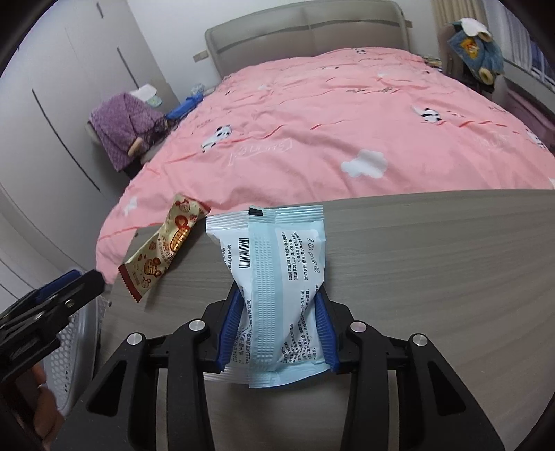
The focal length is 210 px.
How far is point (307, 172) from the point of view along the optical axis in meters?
0.342

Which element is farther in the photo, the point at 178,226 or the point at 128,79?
the point at 128,79

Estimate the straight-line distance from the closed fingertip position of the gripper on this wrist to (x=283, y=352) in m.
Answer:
0.042

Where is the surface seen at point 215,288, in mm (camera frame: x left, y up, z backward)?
(52, -47, -168)

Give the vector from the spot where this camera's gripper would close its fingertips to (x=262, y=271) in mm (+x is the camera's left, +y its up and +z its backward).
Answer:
(9, 17, 28)

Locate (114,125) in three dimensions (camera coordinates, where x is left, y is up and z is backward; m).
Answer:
(0.916, 0.599, -0.818)

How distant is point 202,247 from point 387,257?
0.166 m

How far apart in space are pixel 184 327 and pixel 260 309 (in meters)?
0.036

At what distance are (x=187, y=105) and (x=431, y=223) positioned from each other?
170.8 cm

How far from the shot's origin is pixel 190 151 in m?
0.547

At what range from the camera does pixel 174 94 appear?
145.9cm

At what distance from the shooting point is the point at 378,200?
0.175 m

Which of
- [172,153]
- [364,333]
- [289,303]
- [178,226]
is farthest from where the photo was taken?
[172,153]

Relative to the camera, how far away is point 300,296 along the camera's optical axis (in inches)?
3.96

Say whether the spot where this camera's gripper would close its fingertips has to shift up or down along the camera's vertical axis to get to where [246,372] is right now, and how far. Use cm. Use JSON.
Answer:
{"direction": "down", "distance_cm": 3.8}

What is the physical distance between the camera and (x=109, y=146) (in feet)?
2.820

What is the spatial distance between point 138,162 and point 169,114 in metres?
0.448

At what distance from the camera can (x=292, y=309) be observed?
98 mm

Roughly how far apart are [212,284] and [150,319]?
7.8 cm

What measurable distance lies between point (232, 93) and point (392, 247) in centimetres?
113.1

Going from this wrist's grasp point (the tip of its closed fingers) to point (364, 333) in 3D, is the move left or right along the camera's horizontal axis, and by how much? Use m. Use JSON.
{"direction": "right", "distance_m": 0.032}

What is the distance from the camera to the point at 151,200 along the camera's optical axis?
0.437 meters

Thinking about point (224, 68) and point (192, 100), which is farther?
point (224, 68)

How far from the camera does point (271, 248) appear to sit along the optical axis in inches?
4.37

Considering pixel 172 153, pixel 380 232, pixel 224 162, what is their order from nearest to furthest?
pixel 380 232, pixel 224 162, pixel 172 153

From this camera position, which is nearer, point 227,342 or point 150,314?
point 227,342

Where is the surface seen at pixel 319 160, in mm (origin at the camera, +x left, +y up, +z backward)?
(-72, 124, -350)
